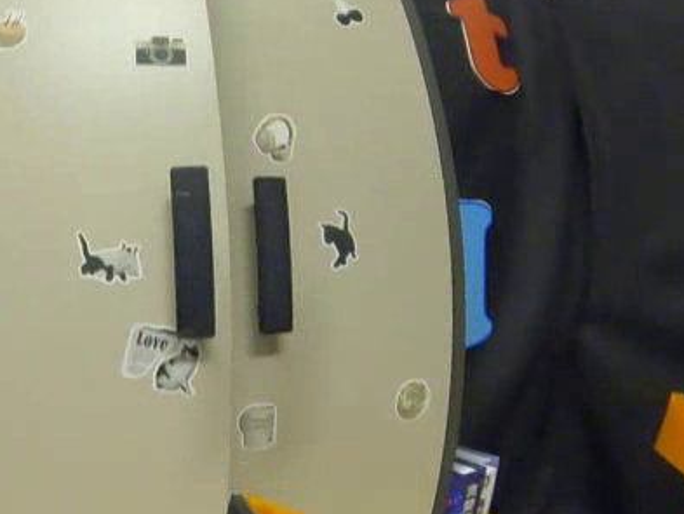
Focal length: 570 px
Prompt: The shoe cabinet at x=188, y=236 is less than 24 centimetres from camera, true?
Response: No

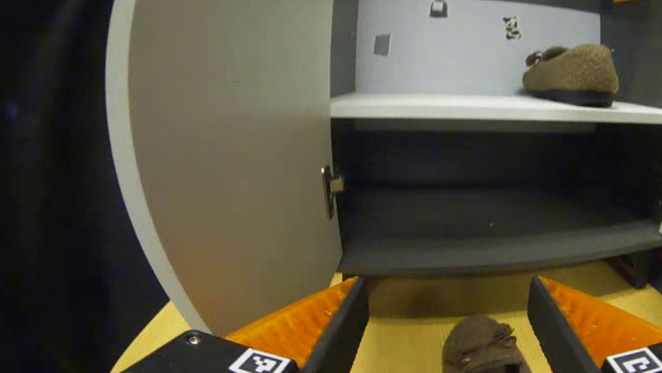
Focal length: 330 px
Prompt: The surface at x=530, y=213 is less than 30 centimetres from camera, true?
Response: No

